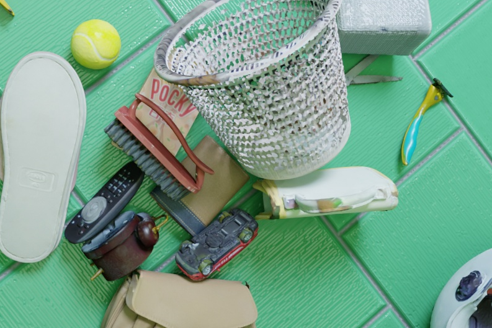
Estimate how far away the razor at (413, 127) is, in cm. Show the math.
Edges: (444, 85), (402, 164)
Physical size across the view ≈ 12.7 cm
Size in the image = √((444 − 402)² + (164 − 85)²) = 89 px
Focal length ≈ 570 px
Distance = focal length × physical size / size in the image = 570 × 12.7 / 89 = 81.3 cm
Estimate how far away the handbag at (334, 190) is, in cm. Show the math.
Edges: (263, 198), (397, 187)
Physical size across the view ≈ 16.8 cm
Size in the image = √((397 − 263)² + (198 − 187)²) = 134 px
Distance = focal length × physical size / size in the image = 570 × 16.8 / 134 = 71.5 cm
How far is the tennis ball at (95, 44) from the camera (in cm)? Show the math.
Edges: (70, 44), (121, 44)
Physical size across the view ≈ 6.6 cm
Size in the image = 121 − 70 = 51 px
Distance = focal length × physical size / size in the image = 570 × 6.6 / 51 = 73.8 cm
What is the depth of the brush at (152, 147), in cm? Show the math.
Edges: (118, 108), (201, 189)
Physical size across the view ≈ 14.6 cm
Size in the image = √((201 − 118)² + (189 − 108)²) = 116 px
Distance = focal length × physical size / size in the image = 570 × 14.6 / 116 = 71.7 cm
